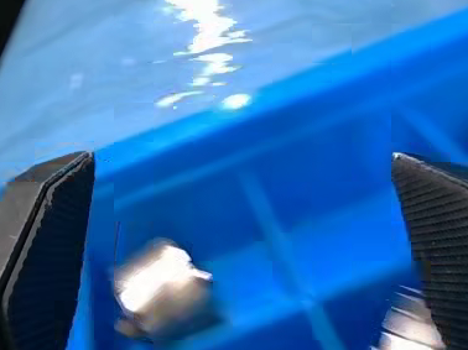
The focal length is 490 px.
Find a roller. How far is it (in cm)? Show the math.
Location: (156, 282)
Edges: (164, 238), (167, 342)
Size in the image = √((167 − 164)² + (342 − 238)²) = 104 px
Actual size ≈ 2.9 cm
Depth = focal length × actual size / size in the image = 490 × 2.9 / 104 = 13.7 cm
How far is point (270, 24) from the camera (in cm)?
31.0
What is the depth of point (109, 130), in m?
0.269
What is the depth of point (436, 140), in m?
0.141
